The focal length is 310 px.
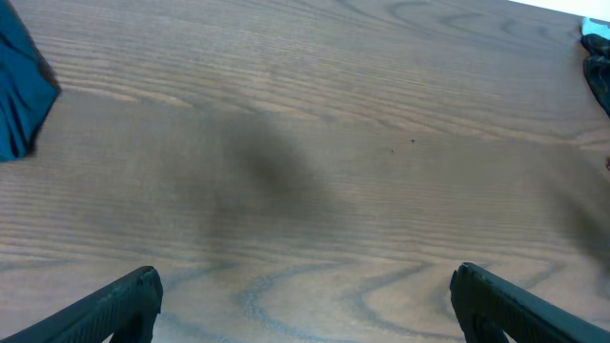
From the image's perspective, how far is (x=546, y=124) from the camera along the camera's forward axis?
0.495 m

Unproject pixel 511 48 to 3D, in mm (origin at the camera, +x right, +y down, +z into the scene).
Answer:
(373, -227, 559)

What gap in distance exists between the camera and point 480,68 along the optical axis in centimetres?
51.8

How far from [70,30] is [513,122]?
631mm

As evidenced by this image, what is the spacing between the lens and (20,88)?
30.4cm

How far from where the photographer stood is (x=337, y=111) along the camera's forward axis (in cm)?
41.5

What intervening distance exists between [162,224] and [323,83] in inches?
10.67

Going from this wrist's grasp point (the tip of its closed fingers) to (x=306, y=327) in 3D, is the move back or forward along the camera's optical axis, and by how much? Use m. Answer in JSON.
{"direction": "forward", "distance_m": 0.205}

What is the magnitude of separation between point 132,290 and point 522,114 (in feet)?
1.907

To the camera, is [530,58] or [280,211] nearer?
[280,211]

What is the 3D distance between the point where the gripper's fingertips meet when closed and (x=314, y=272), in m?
0.239

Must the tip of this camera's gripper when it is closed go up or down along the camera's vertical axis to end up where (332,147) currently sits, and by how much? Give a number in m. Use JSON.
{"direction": "up", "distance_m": 0.065}

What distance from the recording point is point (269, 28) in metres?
0.451

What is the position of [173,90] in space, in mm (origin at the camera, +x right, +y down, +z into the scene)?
(-162, -99, 374)

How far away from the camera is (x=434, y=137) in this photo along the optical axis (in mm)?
433

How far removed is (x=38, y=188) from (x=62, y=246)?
65 millimetres

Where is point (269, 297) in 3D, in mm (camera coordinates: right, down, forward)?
(-37, 123, 304)

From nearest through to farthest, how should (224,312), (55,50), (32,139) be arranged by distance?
(224,312), (32,139), (55,50)

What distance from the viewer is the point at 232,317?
0.289m

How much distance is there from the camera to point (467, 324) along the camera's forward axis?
86mm

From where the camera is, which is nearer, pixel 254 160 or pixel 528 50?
pixel 254 160

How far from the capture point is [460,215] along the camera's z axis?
0.390m

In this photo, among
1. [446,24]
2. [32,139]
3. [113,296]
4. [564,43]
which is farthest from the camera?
[564,43]

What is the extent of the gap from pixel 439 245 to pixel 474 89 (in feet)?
0.905

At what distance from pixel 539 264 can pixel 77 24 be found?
0.655 metres

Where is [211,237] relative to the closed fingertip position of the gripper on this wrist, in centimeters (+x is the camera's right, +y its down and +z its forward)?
(-9.7, 3.3, 21.9)

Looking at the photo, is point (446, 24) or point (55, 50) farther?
point (446, 24)
